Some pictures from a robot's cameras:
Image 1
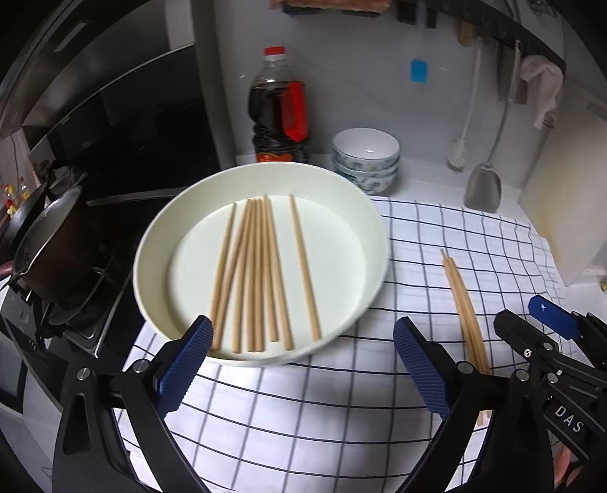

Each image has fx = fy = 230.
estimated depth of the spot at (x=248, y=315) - 235 millimetres
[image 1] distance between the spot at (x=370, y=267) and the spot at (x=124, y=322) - 345 millimetres
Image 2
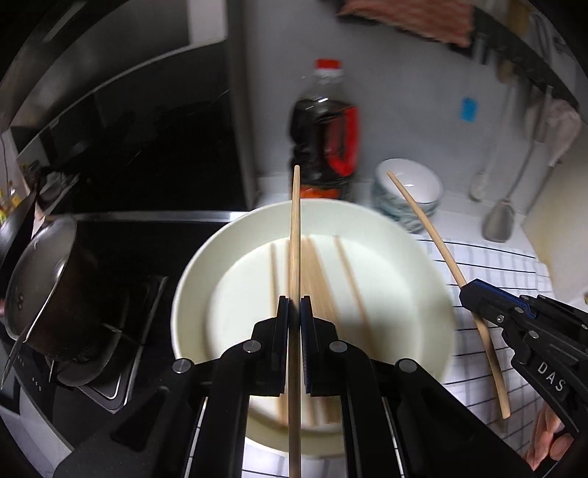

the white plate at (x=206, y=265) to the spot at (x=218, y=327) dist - 74 millimetres
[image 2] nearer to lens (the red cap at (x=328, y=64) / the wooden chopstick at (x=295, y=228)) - The wooden chopstick
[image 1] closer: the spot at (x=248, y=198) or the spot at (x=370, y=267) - The spot at (x=370, y=267)
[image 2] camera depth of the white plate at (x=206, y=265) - 249 millimetres
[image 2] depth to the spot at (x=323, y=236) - 323 millimetres
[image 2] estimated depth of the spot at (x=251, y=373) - 70 millimetres
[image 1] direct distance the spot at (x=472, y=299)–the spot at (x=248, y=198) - 374 millimetres
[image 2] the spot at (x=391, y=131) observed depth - 328 millimetres
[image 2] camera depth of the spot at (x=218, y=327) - 239 millimetres
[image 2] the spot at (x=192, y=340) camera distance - 202 millimetres
